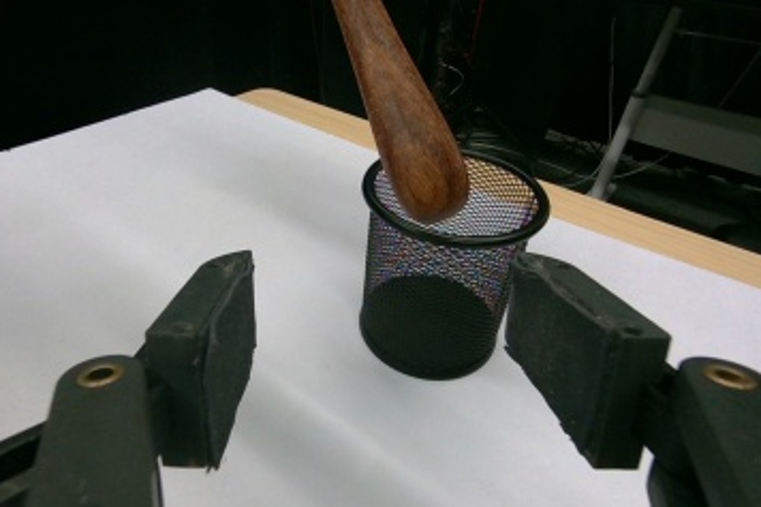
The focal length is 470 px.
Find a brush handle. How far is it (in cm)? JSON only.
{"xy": [411, 133], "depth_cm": 16.2}
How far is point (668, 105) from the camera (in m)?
1.374
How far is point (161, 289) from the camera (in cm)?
30.5
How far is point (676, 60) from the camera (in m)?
1.491
